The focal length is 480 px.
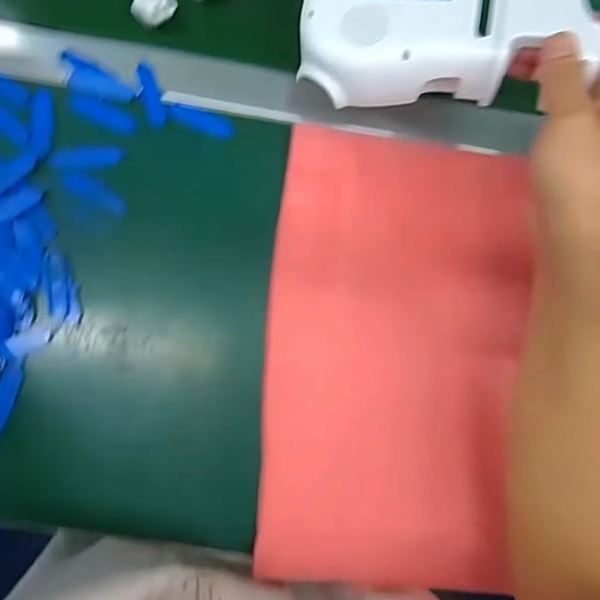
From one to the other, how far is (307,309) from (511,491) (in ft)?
0.608

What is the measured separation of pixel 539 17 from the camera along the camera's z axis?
0.283 metres

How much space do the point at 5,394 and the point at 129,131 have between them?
226mm

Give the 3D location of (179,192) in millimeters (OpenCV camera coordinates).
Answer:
(-98, -87, 372)

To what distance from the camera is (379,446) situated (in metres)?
0.385

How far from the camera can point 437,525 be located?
0.375 metres

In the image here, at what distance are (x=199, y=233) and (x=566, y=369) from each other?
266 mm

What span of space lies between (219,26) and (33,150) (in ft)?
0.636

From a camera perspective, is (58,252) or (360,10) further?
(58,252)

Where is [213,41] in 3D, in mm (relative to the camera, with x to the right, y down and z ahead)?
(-78, -231, 406)

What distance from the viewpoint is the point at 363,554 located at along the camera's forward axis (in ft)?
1.186

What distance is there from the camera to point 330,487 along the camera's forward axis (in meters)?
0.370

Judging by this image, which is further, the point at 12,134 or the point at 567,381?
the point at 12,134

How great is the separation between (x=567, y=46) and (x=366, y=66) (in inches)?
4.32

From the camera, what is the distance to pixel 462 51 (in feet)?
0.941

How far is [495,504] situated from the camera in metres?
0.374

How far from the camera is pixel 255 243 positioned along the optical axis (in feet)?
1.261

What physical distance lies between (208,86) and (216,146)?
0.282ft

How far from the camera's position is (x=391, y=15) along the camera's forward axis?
290 millimetres

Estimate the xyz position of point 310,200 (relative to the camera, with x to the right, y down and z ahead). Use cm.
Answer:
(0.7, -8.2, 38.7)
